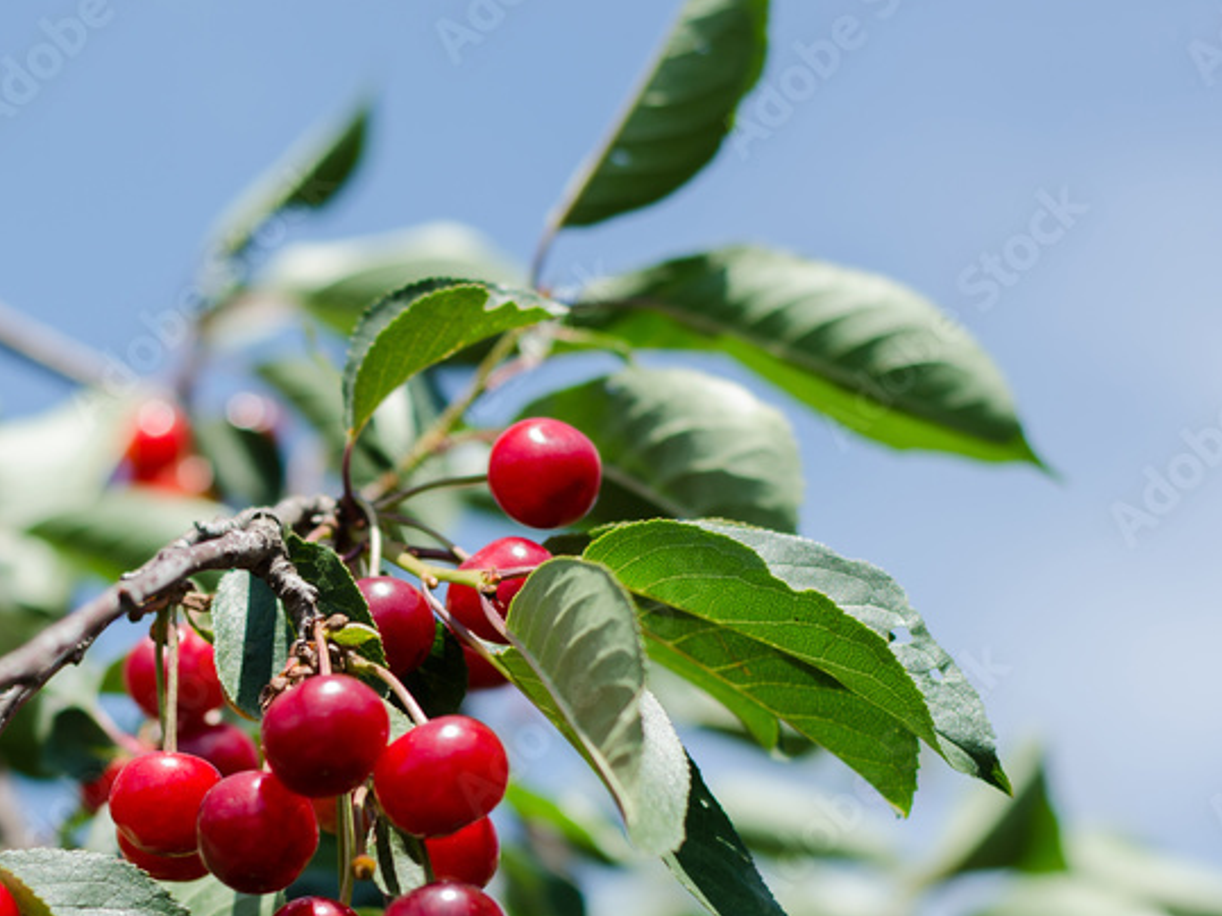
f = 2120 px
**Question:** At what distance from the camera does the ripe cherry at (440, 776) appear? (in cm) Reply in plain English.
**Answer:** The distance from the camera to the ripe cherry at (440, 776) is 33.9 cm.

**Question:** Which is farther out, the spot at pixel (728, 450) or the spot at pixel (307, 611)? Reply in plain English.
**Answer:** As for the spot at pixel (728, 450) and the spot at pixel (307, 611), the farther away is the spot at pixel (728, 450).

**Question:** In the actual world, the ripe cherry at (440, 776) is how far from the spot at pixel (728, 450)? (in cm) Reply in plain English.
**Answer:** The ripe cherry at (440, 776) and the spot at pixel (728, 450) are 13.7 cm apart.

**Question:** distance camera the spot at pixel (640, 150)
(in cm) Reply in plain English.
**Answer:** Looking through the camera, the spot at pixel (640, 150) is about 49.1 cm away.

